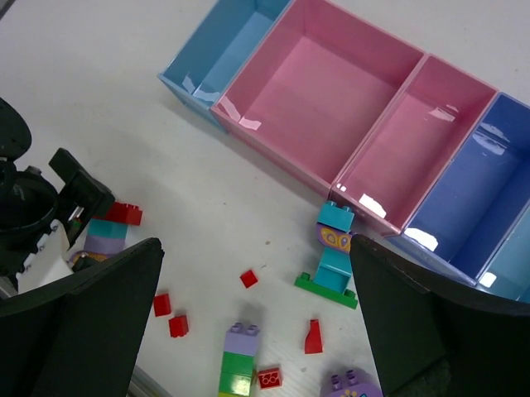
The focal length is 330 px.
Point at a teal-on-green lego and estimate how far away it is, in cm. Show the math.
Location: (335, 217)
Opposite edges: (321, 210), (352, 221)
Span in the image = sqrt((352 - 321)**2 + (221 - 210)**2) = 33 px
True span ~ 3.1 cm
Distance = focal length * true span / span in the image = 330 * 3.1 / 33 = 31.0 cm
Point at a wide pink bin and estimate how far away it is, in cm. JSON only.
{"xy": [306, 99], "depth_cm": 39.9}
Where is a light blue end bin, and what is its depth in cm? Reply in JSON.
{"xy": [201, 72], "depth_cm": 41.1}
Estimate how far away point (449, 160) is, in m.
0.298
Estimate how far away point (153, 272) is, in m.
0.139
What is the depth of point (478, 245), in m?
0.315
